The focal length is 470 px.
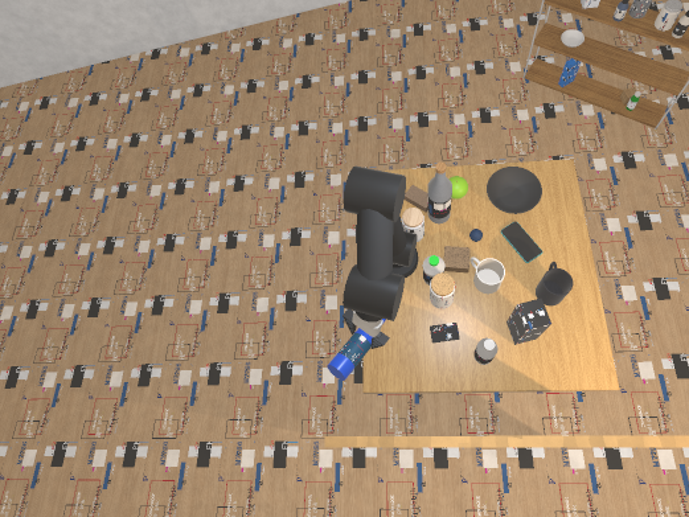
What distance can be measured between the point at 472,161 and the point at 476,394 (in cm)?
129.3

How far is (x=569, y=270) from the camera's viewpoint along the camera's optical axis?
1459mm

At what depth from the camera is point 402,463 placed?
85.45 inches

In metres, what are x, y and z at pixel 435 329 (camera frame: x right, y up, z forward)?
(0.286, -0.222, 1.463)

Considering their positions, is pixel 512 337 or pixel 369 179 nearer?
pixel 369 179

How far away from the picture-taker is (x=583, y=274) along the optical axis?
1447 millimetres

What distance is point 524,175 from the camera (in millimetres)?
1568

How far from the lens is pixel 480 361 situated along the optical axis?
1.370 m

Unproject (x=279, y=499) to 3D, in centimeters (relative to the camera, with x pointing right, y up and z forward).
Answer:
(-29.1, -109.5, 220.8)

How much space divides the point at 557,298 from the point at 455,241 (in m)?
0.370

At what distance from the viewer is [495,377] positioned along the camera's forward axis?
4.537ft

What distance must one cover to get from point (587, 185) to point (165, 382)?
247.6cm

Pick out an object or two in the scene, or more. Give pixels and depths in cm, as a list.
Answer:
- box [456, 259]: 149.3 cm
- bottle [439, 196]: 142.0 cm
- mug [554, 284]: 144.7 cm
- jar [442, 290]: 135.6 cm

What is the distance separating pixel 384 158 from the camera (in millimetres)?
2787

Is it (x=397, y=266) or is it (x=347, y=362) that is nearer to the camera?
(x=347, y=362)

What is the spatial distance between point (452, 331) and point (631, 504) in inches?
51.03

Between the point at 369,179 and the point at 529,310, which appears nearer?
the point at 369,179

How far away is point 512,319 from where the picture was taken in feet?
4.424
